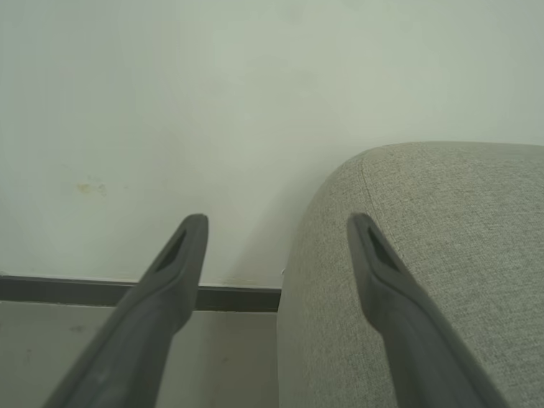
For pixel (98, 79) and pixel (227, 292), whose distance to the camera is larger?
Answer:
Pixel (227, 292).
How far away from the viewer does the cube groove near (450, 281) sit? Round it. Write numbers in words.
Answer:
Not in frame.
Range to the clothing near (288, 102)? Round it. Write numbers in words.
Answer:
Not in frame.
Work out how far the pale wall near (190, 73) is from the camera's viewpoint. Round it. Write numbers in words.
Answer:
Thirty-three centimetres.
